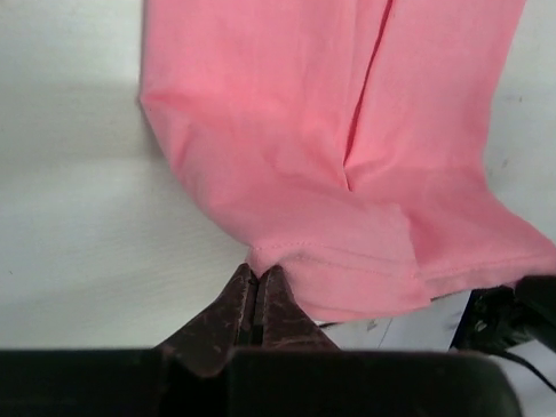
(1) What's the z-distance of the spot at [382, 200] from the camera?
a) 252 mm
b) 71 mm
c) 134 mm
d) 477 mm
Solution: a) 252 mm
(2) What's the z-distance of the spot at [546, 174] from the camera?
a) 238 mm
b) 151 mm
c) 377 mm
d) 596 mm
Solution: c) 377 mm
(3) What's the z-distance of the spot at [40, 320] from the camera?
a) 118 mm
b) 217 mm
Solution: b) 217 mm
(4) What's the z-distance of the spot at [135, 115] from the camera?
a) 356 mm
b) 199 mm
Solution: b) 199 mm
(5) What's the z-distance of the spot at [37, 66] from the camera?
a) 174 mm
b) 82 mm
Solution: a) 174 mm
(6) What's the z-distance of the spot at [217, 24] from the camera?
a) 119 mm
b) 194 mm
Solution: b) 194 mm
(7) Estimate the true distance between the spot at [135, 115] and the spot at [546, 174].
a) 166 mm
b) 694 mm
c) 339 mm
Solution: c) 339 mm
